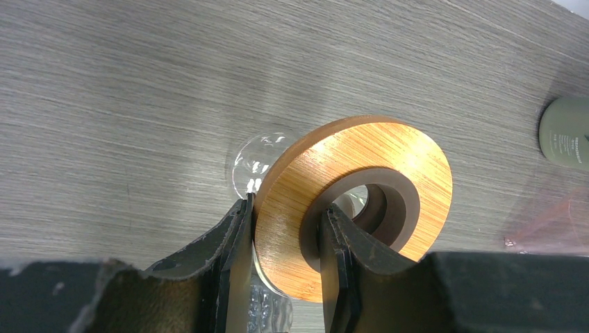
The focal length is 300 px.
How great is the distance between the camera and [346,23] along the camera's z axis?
10.50 inches

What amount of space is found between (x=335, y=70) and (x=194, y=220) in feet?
0.634

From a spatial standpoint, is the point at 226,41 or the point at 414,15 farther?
the point at 414,15

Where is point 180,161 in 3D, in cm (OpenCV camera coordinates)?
(-10.0, -0.5, 26.5)

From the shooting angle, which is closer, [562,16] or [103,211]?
[103,211]

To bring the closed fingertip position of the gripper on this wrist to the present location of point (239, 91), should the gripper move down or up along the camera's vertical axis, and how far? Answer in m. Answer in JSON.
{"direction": "up", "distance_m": 0.084}

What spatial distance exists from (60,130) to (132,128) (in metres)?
0.053

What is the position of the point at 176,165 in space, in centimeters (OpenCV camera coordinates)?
(-10.5, -0.2, 26.5)

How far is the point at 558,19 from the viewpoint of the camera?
32.2 cm

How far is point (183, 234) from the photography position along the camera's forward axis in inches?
11.22

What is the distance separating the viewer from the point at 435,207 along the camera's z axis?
14.7 centimetres

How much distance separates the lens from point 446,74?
0.306m

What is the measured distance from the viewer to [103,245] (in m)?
0.269

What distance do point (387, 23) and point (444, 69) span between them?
80 mm

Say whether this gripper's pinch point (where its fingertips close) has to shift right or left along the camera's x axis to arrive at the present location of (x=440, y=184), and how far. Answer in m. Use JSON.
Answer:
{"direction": "right", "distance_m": 0.073}

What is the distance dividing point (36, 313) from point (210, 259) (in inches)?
1.77

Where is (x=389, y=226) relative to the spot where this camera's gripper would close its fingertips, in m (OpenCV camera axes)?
(0.051, 0.012, 0.002)

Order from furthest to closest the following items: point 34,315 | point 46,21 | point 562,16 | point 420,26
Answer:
point 562,16, point 420,26, point 46,21, point 34,315

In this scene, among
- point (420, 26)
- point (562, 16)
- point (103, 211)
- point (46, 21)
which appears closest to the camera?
point (46, 21)

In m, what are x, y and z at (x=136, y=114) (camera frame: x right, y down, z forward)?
(-0.130, -0.044, 0.245)

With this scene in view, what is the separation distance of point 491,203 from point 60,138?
1.513 ft

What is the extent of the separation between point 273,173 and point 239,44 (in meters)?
0.170

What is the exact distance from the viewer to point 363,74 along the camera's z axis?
0.934 ft

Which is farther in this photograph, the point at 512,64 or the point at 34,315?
the point at 512,64

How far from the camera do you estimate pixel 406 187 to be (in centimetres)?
13.5

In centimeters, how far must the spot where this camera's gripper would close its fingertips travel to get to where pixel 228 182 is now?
14.5

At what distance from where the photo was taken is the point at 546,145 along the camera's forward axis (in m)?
0.355
